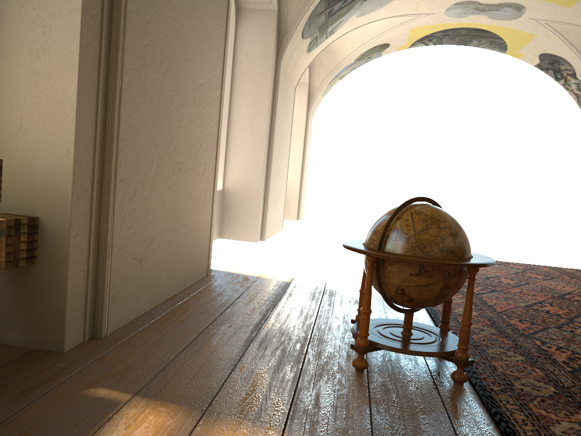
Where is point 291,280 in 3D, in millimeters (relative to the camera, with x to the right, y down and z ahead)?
(21, 792, 7568)

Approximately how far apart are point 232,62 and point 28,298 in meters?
8.63

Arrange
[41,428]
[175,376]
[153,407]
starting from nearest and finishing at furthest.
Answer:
[41,428]
[153,407]
[175,376]

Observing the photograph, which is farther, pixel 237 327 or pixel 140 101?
pixel 237 327

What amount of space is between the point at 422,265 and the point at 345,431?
144 centimetres

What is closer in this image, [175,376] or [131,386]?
[131,386]

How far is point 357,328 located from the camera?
441cm

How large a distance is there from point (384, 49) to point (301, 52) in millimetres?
7588

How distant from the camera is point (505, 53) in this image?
19793 millimetres

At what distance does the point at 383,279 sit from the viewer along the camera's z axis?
13.4 feet

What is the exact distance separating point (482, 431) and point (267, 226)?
9394 mm

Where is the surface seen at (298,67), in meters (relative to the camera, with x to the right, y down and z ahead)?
(0.21, -4.41, 13.80)

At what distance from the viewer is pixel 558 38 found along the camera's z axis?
16689 mm

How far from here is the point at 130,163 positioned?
4.49 metres

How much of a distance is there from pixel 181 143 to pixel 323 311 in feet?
8.31

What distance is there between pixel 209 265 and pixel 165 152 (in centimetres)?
284

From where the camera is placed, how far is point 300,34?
1211 centimetres

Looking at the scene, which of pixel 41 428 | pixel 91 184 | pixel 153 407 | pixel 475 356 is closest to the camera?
pixel 41 428

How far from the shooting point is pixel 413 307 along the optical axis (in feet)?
13.7

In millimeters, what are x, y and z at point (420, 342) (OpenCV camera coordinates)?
(1081, 951, 4177)

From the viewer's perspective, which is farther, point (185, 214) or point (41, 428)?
point (185, 214)

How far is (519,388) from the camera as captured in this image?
3.93 m

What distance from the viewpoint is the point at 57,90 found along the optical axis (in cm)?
372
